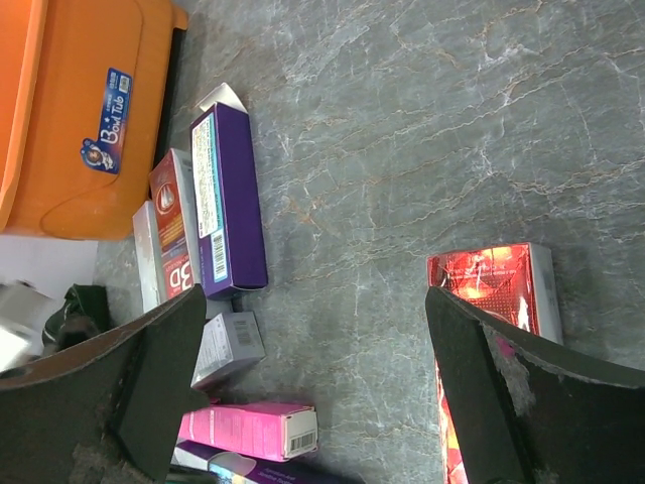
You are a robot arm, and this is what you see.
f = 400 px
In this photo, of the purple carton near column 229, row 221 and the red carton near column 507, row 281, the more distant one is the purple carton.
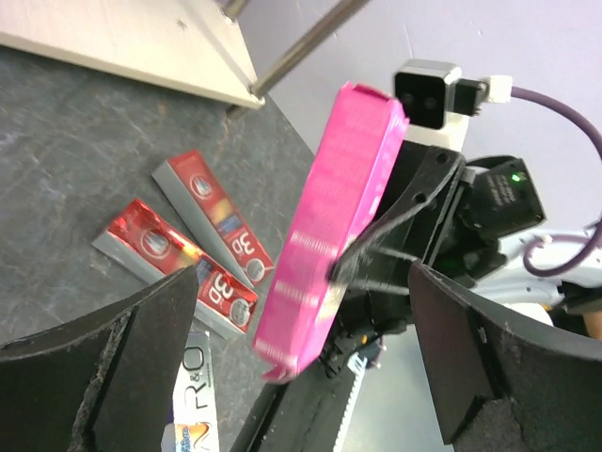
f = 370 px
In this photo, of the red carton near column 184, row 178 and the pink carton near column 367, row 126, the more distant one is the red carton.
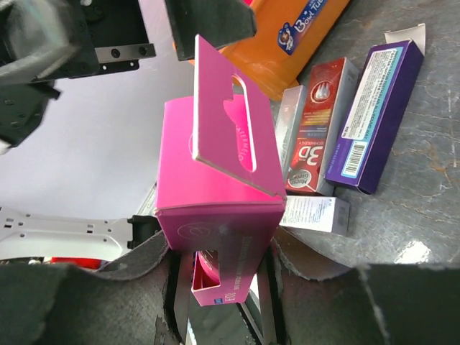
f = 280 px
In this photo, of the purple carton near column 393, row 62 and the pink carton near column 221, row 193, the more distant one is the purple carton.
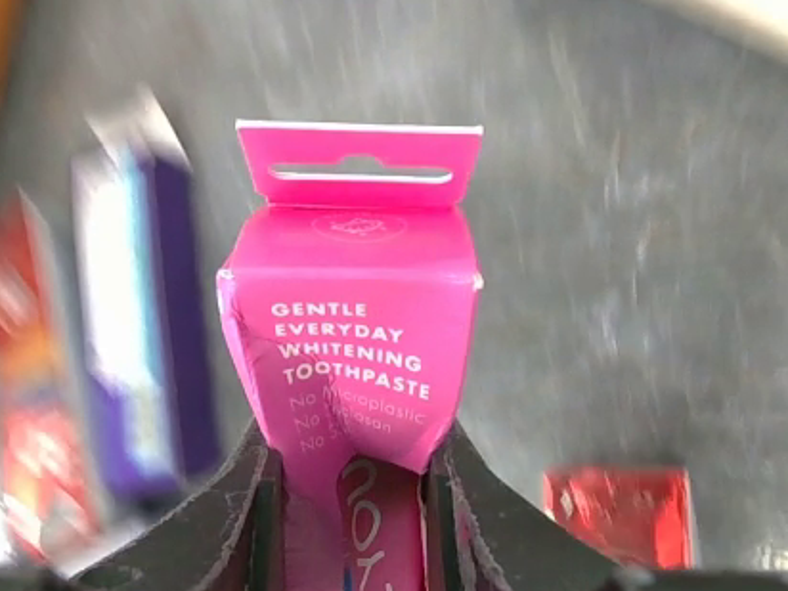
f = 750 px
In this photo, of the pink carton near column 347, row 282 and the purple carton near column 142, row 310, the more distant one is the purple carton.
